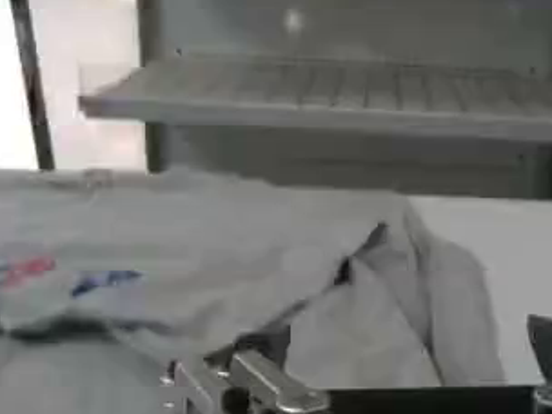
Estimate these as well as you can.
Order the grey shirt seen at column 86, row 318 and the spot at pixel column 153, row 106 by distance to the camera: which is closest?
grey shirt seen at column 86, row 318

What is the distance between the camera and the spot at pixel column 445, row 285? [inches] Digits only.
14.1

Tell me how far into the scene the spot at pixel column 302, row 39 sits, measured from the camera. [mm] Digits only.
1347

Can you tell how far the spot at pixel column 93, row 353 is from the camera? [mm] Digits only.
315

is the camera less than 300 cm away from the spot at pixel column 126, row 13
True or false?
true

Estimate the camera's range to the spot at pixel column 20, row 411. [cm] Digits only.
28.1

